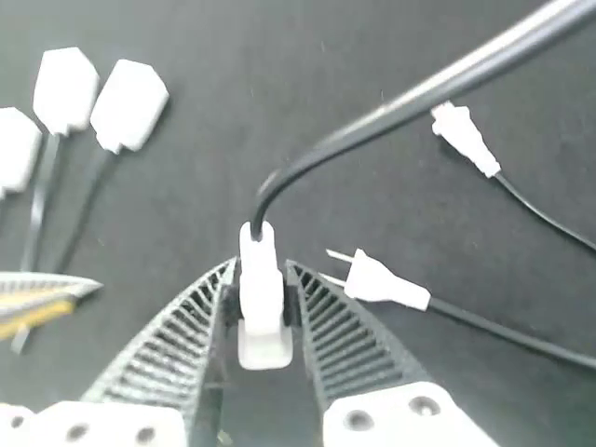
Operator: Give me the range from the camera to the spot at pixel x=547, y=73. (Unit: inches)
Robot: 9.5 inches
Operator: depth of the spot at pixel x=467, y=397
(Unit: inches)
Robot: 7.3 inches
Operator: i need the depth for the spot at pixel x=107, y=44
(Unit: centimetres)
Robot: 33.7 centimetres
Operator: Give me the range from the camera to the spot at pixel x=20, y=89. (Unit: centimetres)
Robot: 33.8 centimetres
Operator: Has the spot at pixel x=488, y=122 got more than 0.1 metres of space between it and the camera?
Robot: Yes
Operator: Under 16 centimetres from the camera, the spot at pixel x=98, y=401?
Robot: Yes
